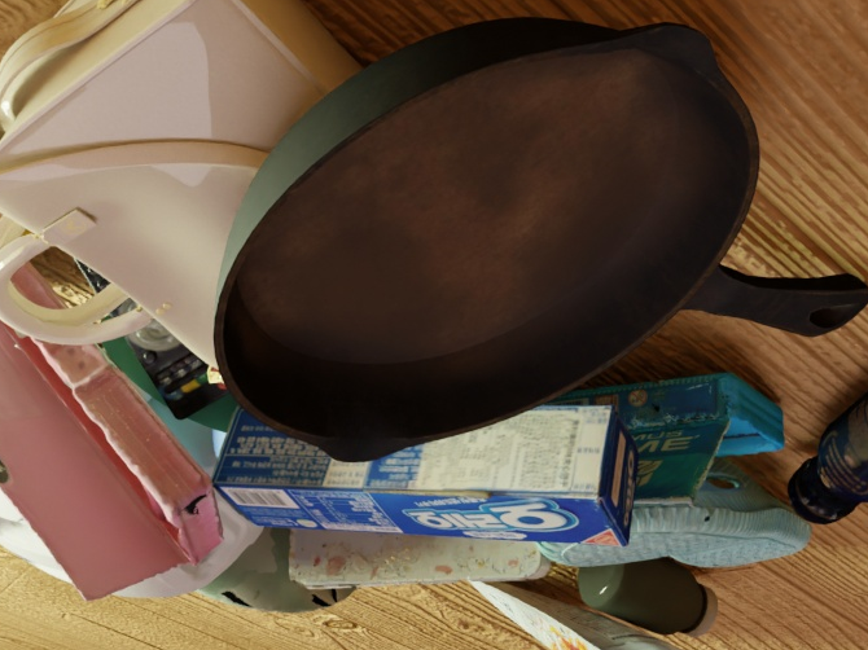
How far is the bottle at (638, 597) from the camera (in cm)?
95.9
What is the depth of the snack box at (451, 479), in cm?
63.5
